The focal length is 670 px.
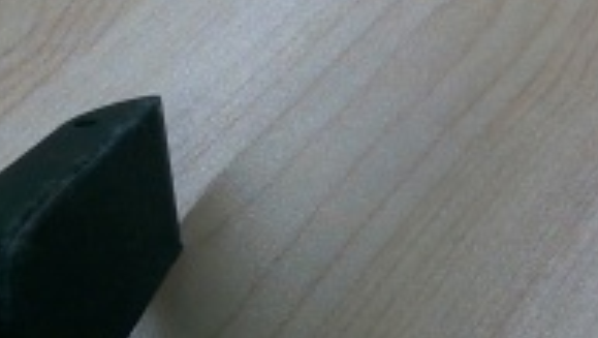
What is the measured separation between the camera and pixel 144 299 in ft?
0.277

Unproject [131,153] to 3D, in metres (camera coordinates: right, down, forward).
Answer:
(-0.019, -0.002, 0.080)

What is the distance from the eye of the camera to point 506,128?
0.333 ft

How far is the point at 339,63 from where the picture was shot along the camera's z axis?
0.110 meters

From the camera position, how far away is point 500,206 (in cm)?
9.8

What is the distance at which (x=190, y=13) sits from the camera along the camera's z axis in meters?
0.117

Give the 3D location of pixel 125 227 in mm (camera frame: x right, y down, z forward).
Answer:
(-19, 6, 80)

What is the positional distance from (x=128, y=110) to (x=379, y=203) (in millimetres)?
38

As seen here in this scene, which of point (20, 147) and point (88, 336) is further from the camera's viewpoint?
point (20, 147)

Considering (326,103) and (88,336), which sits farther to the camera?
(326,103)

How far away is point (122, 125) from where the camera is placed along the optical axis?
0.081 metres

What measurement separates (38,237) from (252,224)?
41mm

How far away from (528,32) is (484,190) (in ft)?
0.095

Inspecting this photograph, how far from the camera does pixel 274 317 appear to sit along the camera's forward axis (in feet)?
0.320

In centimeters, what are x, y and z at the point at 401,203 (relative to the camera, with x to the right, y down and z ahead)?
(1.6, 0.5, 10.0)

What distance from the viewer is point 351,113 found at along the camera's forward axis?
0.349 ft

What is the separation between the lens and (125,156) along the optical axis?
0.080 meters

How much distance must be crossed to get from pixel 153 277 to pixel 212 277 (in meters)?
0.015

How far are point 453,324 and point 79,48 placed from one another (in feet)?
0.249

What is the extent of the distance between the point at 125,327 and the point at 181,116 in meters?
0.041
